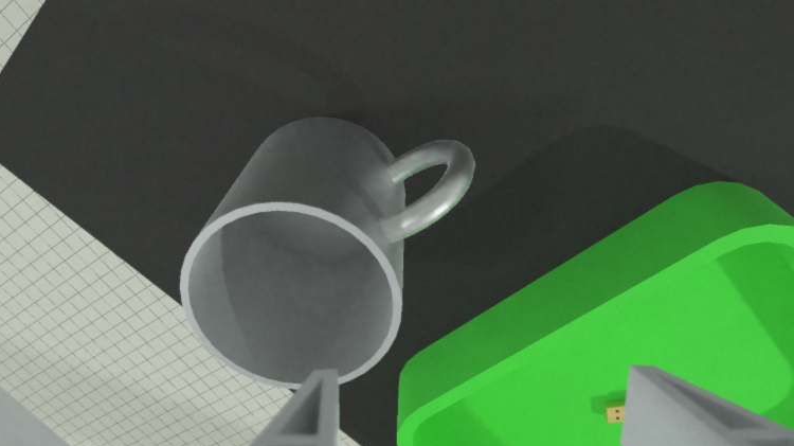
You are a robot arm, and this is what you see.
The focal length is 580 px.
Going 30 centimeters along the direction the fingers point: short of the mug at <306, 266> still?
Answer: no
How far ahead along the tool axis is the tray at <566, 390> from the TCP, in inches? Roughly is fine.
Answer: 8 inches along the approach axis.
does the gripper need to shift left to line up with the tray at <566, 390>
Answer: no
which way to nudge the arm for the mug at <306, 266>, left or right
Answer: I'd say left.
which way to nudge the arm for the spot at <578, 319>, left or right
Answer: Right for the spot at <578, 319>.
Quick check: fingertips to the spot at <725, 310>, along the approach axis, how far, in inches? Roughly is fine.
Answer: 7 inches or so.
